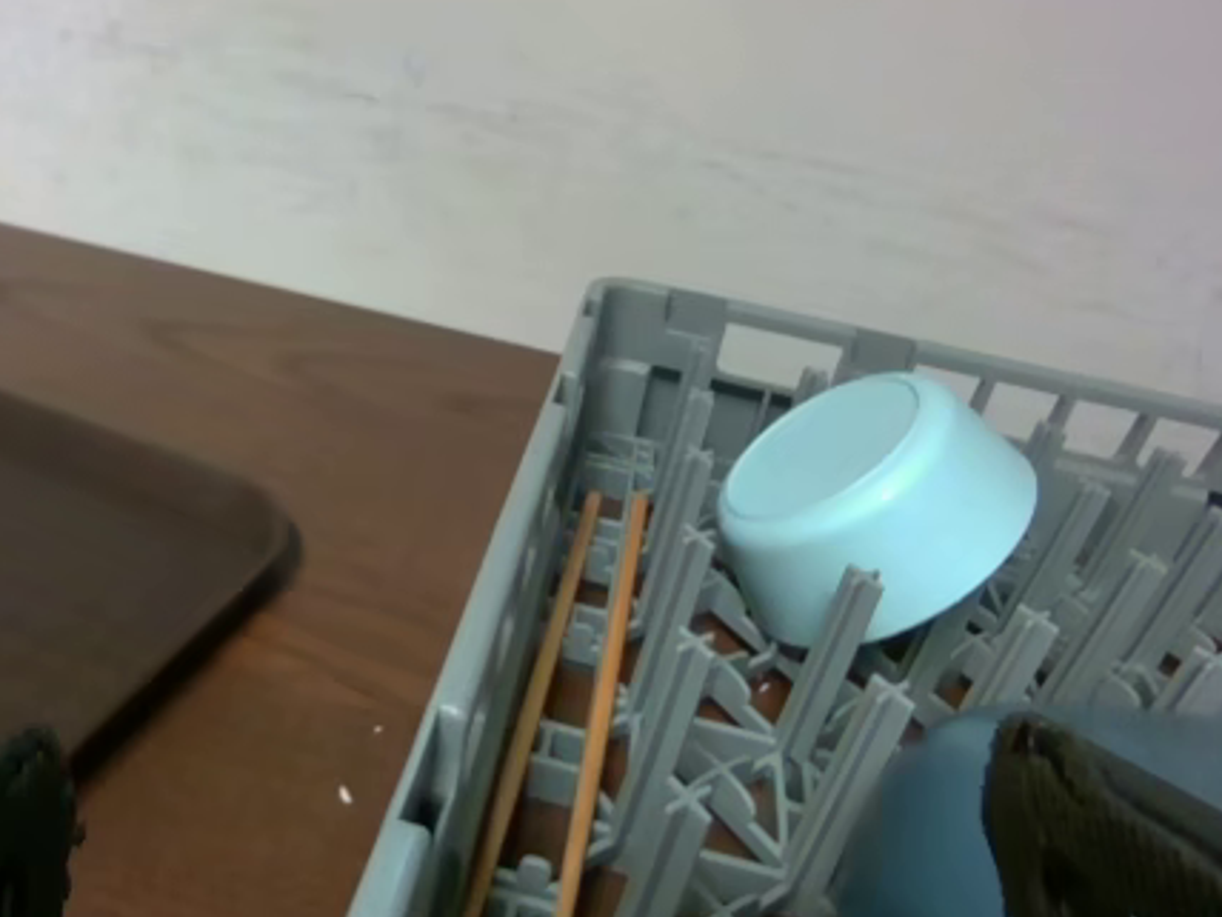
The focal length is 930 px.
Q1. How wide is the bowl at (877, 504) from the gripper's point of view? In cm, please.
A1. About 10.6 cm.

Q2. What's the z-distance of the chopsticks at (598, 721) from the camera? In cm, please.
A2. The chopsticks at (598, 721) sits about 30.9 cm away.

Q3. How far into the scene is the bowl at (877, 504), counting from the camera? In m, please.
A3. About 0.306 m from the camera.

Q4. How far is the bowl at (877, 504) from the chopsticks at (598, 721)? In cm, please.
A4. It comes to 11.7 cm.

